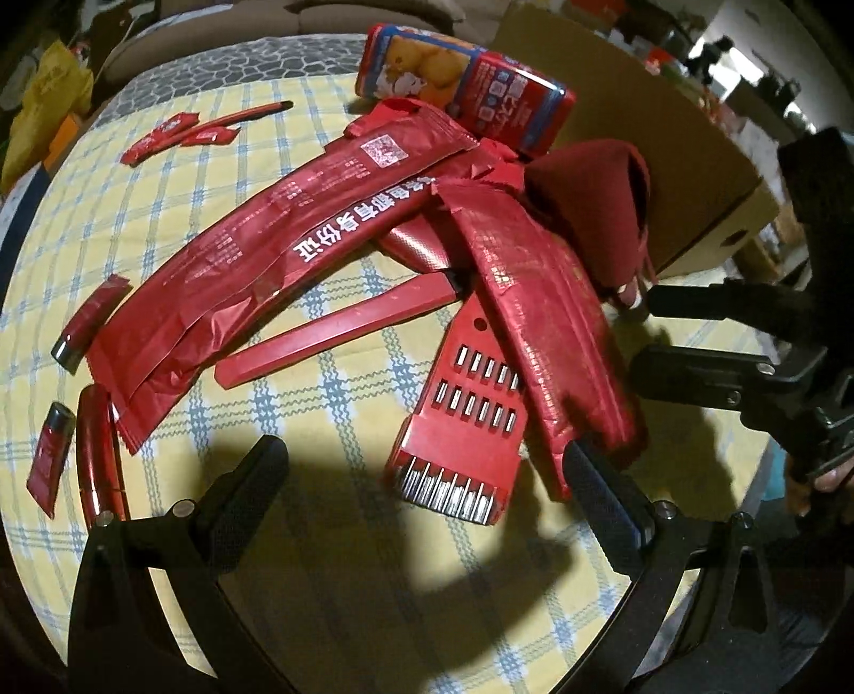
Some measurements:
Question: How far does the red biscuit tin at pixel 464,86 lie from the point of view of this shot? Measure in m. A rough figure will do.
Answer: 0.17 meters.

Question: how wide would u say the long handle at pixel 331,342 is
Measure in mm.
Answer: 13 millimeters.

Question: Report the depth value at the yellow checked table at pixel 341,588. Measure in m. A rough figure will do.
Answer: 0.09 meters.

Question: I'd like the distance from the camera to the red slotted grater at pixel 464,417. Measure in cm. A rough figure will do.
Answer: 12 centimeters.

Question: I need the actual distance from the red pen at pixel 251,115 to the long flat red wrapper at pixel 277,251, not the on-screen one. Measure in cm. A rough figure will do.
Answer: 17 centimeters.

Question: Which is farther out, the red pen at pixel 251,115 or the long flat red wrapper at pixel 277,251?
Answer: The red pen.

